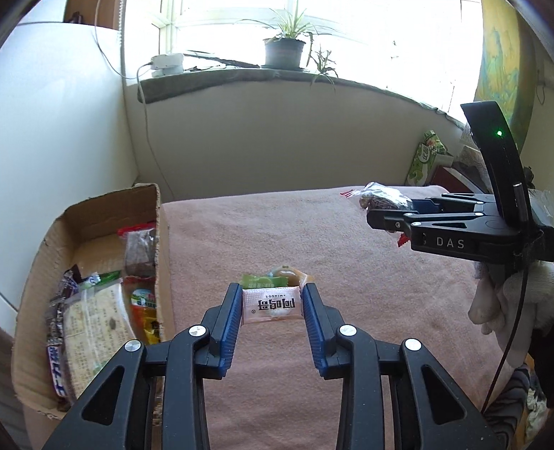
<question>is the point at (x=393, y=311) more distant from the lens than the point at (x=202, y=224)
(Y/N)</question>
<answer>N.</answer>
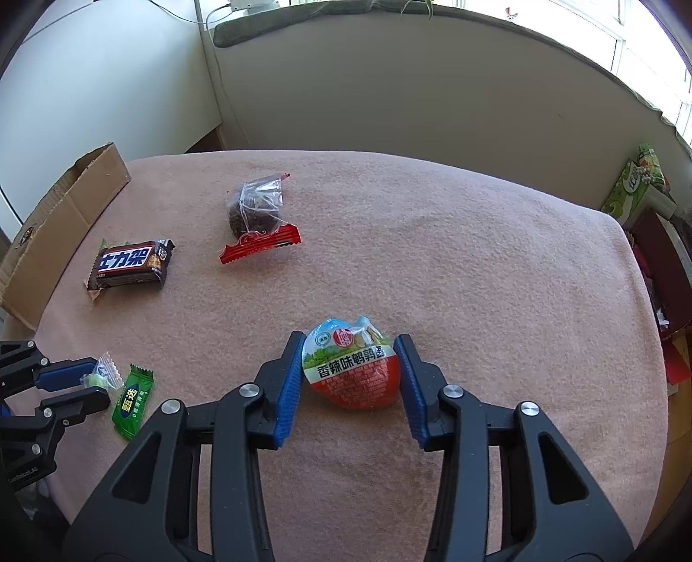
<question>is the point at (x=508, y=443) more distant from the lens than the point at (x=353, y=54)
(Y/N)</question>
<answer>N.</answer>
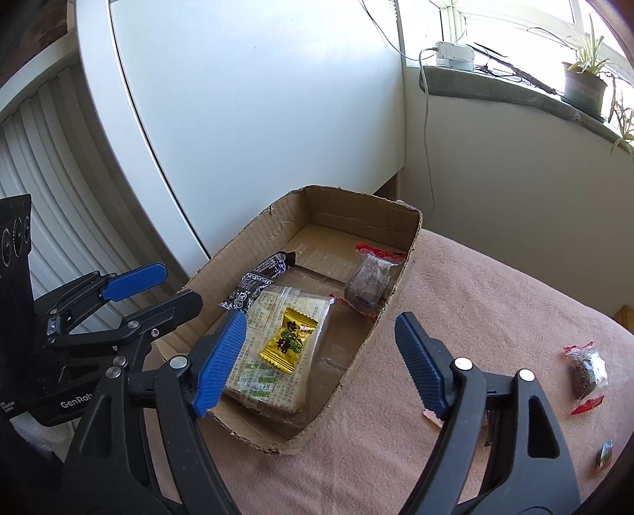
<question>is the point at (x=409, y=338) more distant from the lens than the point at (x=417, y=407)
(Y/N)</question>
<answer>N.</answer>
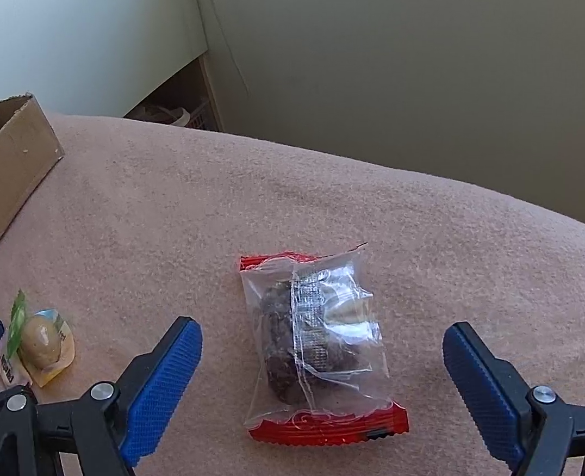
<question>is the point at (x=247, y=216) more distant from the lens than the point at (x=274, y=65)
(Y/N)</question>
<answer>N.</answer>
